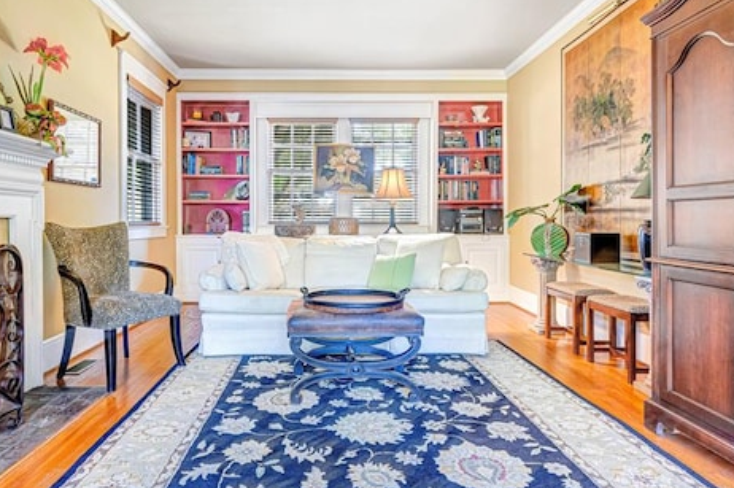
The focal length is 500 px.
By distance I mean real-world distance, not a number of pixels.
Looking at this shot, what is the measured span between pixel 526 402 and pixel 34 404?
8.43ft

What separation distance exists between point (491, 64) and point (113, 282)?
14.9ft

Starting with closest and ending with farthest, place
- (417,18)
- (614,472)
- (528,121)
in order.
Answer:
1. (614,472)
2. (417,18)
3. (528,121)

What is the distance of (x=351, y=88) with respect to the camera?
19.2ft

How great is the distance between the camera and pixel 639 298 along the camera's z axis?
3.44 metres

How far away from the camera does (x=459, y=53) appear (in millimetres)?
5246

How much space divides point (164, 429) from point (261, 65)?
4344mm

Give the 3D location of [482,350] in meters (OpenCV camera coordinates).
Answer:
(0.81, 0.75, 3.61)

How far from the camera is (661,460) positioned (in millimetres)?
2078

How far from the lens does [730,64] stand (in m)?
1.95

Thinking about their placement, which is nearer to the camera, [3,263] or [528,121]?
[3,263]

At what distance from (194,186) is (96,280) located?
293 cm

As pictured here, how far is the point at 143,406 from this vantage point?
2.54 meters

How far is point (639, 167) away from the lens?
3.43 metres

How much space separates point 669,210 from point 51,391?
3.25 m

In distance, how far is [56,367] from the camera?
314 centimetres

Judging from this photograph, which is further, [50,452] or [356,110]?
[356,110]

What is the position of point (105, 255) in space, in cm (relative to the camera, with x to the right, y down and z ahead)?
(-175, 7, 324)

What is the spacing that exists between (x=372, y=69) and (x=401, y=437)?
4.53 metres

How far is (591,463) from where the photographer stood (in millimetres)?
2040

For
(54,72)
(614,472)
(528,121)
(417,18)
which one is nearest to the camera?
(614,472)

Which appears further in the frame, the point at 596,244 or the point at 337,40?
the point at 337,40

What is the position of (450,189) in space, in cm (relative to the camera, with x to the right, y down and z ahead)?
(98, -65, 602)
